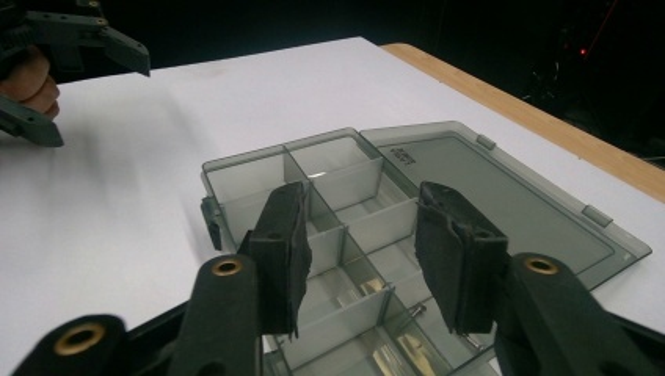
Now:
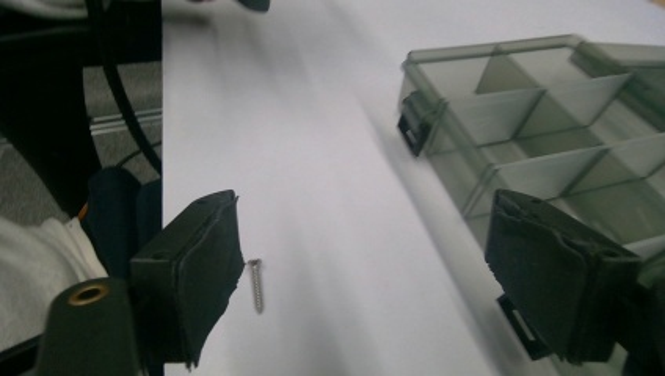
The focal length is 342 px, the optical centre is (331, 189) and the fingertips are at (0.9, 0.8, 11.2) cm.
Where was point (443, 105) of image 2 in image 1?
[219, 210]
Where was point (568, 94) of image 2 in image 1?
[339, 179]
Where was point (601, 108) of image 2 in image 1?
[376, 183]
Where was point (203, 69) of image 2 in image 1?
[31, 190]
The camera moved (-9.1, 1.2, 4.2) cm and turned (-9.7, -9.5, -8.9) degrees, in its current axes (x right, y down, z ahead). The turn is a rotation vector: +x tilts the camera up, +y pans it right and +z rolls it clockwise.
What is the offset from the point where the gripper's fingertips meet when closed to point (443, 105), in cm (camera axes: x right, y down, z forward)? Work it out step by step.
Match in image 1: (219, 210)
Lens distortion: small
Corrected for the turn = (219, 210) rotated by (9.7, 9.5, 8.9) degrees = (281, 140)
Disparity in x = 281 - 443 = -162 px
Pixels from centre = 281 - 331 = -50 px
Depth = (focal length * move right - pixels from centre * move ahead) / disparity = (342 * (-9.1) - (-50) * 4.2) / (-162) = (-3112.2 - (-210)) / (-162) = -2902.2 / (-162) = 17.9 cm
Right of the camera = (x - centre x) * depth / focal length = (443 - 331) * 17.9 / 342 = 5.9 cm
Down from the camera = (y - centre y) * depth / focal length = (105 - 189) * 17.9 / 342 = -4.4 cm
From the fingertips = (right, down, depth) - fingertips = (5.9, -4.4, 17.9) - (0.9, 0.8, 11.2) = (5.0, -5.2, 6.7) cm
Would closing now pinch that exact spot? no
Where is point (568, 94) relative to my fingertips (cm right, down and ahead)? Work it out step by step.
Match in image 1: (339, 179)
Lens distortion: small
Corrected for the turn = (339, 179) rotated by (9.7, 9.5, 8.9) degrees = (403, 126)
Disparity in x = 403 - 568 = -165 px
Pixels from centre = 403 - 331 = 72 px
Depth = (focal length * move right - pixels from centre * move ahead) / disparity = (342 * (-9.1) - 72 * 4.2) / (-165) = (-3112.2 - 302.4) / (-165) = -3414.6 / (-165) = 20.7 cm
Right of the camera ~ 14.6 cm
Down from the camera ~ -5.8 cm
From the fingertips = (right, down, depth) - fingertips = (14.6, -5.8, 20.7) - (0.9, 0.8, 11.2) = (13.7, -6.6, 9.5) cm
Would closing now pinch that exact spot? no
